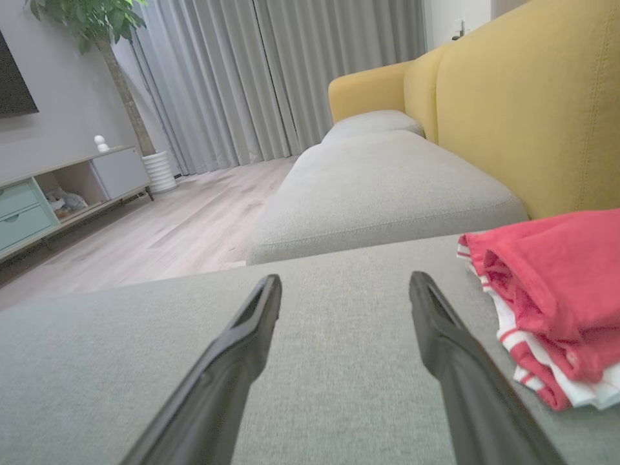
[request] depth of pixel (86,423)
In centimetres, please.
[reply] I'd estimate 24 centimetres.
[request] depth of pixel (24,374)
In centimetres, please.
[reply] I'd estimate 32 centimetres.
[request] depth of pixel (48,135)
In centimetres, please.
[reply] I'd estimate 254 centimetres.
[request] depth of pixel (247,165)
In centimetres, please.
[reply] I'd estimate 391 centimetres.
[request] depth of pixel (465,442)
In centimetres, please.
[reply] I'd estimate 6 centimetres.
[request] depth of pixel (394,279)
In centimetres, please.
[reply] I'd estimate 31 centimetres.
